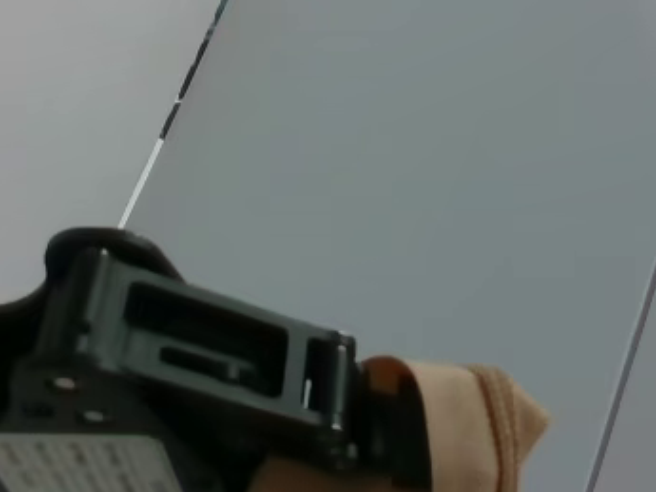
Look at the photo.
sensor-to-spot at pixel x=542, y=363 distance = 545 millimetres
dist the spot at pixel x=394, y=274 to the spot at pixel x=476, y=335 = 69 millimetres
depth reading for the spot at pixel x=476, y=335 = 576 millimetres
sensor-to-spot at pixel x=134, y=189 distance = 818 millimetres
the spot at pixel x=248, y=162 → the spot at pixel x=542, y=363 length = 268 millimetres
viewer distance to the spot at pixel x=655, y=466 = 488 millimetres
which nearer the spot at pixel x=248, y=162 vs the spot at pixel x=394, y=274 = the spot at pixel x=394, y=274
